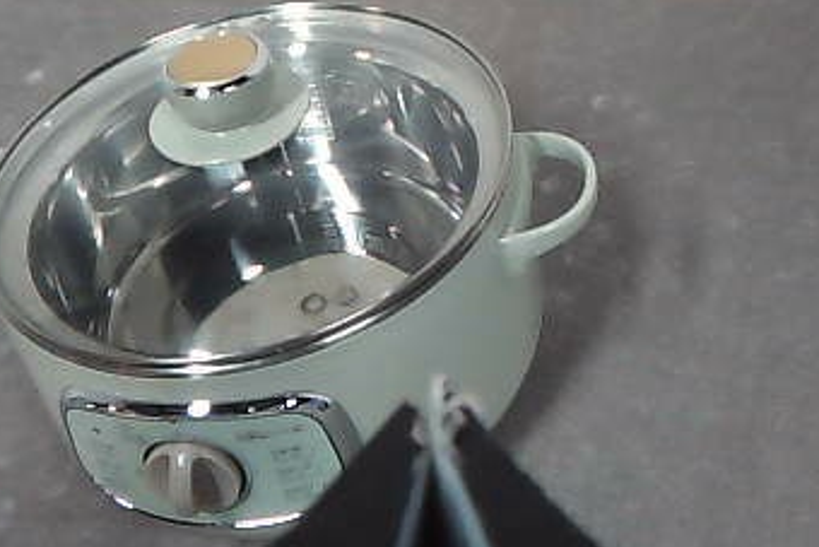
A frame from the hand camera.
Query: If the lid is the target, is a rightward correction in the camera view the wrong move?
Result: yes
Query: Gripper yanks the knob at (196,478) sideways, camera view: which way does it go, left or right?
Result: right
